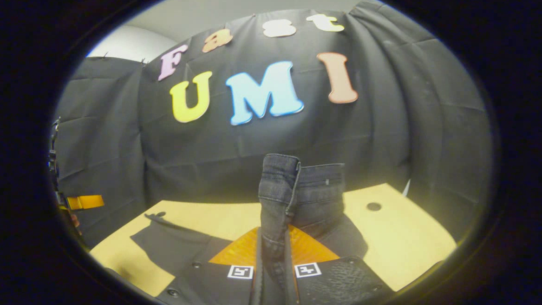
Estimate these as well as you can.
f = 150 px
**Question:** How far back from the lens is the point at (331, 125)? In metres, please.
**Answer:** 0.476 m

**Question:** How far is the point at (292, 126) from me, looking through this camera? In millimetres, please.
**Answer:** 497 mm

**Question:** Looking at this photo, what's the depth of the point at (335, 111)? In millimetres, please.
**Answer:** 468 mm

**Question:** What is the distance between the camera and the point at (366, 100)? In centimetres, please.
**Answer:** 44.5 cm

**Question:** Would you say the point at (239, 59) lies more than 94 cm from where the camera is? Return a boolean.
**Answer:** false

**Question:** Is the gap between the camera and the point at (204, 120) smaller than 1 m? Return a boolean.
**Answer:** true

